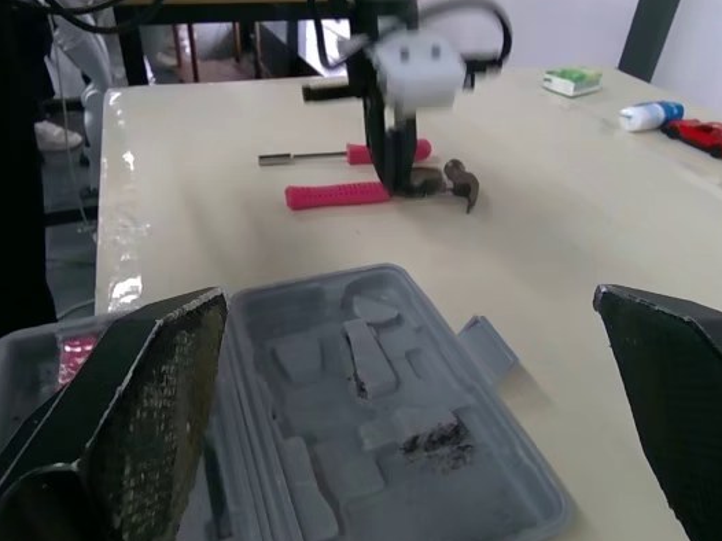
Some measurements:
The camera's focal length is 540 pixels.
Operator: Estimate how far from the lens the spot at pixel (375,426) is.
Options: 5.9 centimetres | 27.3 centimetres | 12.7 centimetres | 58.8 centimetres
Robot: 27.3 centimetres
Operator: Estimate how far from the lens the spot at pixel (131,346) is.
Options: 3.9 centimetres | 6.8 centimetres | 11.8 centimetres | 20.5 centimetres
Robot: 6.8 centimetres
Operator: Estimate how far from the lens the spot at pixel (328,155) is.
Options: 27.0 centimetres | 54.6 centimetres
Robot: 54.6 centimetres
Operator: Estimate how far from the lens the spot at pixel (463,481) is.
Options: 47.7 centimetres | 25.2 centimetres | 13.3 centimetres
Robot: 25.2 centimetres
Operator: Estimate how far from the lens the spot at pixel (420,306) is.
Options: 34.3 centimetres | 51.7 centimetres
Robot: 34.3 centimetres
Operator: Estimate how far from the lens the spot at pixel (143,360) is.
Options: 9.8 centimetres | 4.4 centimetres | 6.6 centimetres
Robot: 6.6 centimetres
